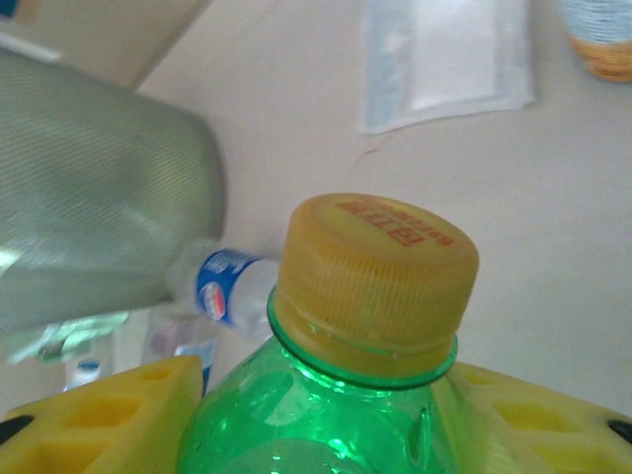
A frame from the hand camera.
Tell me the distance from the camera to the point at (587, 129).
a. 15.6 inches
b. 1.5 inches
c. 7.2 inches
d. 3.3 inches
=> c.
Tell me the distance from the camera to the point at (389, 95).
a. 15.9 inches
b. 9.8 inches
=> b.
Tell me the distance from the camera to the point at (108, 193).
a. 18.9 inches
b. 11.1 inches
=> b.
Tell me the distance from the camera to the point at (574, 213).
a. 7.3 inches
b. 13.3 inches
=> a.
Tell me the distance from the camera to the point at (515, 195).
a. 8.0 inches
b. 17.4 inches
c. 38.2 inches
d. 3.6 inches
=> a.
